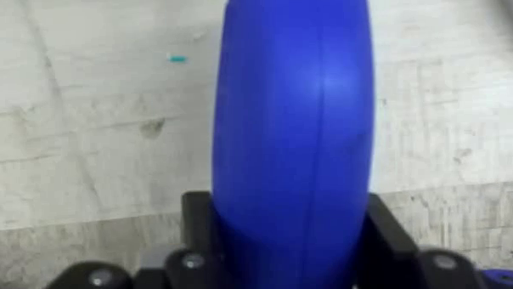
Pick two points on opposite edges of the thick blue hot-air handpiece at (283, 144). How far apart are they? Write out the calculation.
Physical size ≈ 3.5 cm
Edges: (214, 141), (370, 150)
Apparent size = sqrt((370 - 214)^2 + (150 - 141)^2) = 156 px
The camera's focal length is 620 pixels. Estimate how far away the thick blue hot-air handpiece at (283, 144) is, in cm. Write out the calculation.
Depth = focal length * physical size / apparent size = 620 * 3.5 / 156 = 13.9 cm
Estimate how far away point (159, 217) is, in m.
0.230
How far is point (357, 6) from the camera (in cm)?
14.0
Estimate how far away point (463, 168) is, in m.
0.219
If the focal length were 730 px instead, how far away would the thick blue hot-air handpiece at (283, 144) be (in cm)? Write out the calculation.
Depth = focal length * physical size / apparent size = 730 * 3.5 / 156 = 16.4 cm
